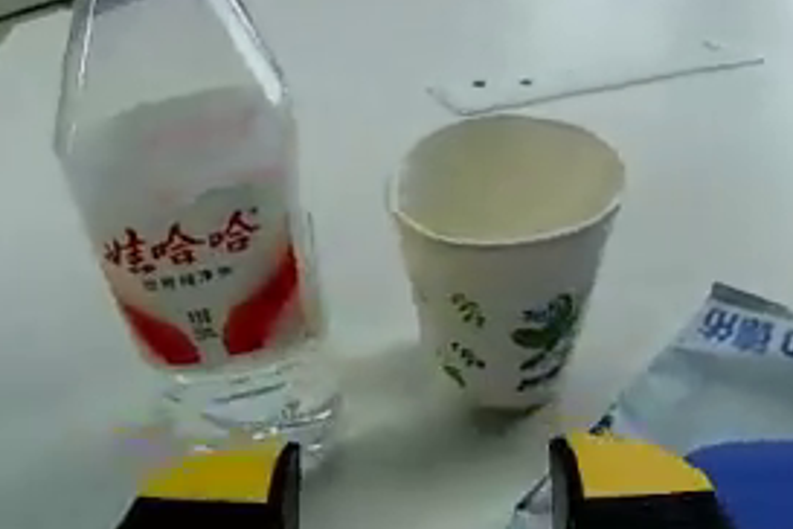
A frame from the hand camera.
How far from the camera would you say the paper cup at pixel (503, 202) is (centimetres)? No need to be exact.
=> 21 centimetres
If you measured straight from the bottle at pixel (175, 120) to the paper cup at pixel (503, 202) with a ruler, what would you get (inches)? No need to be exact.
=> 5 inches
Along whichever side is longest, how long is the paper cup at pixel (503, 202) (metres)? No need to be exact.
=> 0.09 metres
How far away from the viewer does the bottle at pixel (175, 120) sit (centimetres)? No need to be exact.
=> 11 centimetres
